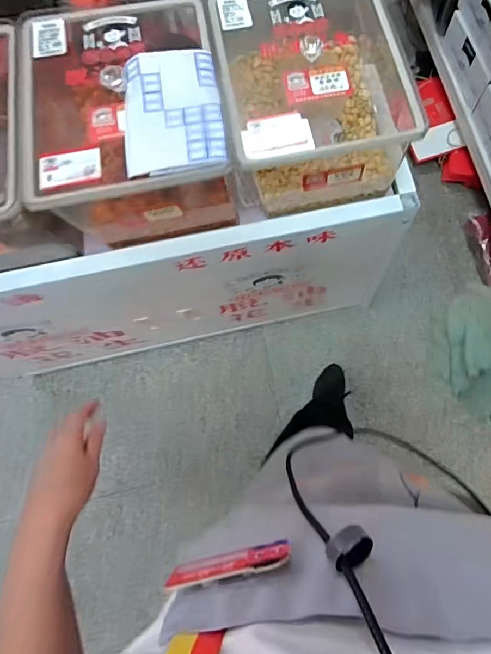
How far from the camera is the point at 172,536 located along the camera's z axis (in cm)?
129.9

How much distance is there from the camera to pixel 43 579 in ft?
1.434

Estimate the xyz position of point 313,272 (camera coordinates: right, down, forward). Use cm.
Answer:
(22.4, -18.4, 131.2)

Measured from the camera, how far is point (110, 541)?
131.3 cm

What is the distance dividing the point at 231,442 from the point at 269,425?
121mm

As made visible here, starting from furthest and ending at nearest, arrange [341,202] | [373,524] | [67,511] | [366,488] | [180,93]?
[341,202] → [180,93] → [67,511] → [366,488] → [373,524]

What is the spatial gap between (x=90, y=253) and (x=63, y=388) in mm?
813

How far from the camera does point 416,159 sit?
4.230 ft

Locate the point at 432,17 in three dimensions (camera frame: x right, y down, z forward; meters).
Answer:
(0.641, -1.073, 1.239)

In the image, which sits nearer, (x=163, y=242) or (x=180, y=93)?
(x=180, y=93)

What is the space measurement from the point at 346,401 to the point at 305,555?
1.002 meters

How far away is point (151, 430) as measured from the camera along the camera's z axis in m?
1.378

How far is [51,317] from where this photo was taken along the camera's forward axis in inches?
50.64

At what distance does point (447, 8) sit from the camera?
3.652 feet

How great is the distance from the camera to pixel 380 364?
1259 millimetres

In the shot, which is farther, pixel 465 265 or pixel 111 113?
pixel 465 265

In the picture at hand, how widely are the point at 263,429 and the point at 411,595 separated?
106.5cm

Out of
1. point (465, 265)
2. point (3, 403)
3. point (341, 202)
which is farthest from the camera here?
point (3, 403)

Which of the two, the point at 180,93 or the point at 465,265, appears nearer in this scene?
the point at 180,93

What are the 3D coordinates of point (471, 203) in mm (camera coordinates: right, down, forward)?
(739, -408, 1243)

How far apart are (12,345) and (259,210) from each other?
0.636 m

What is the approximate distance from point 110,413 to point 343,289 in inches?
30.57

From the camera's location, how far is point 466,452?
1.180 metres
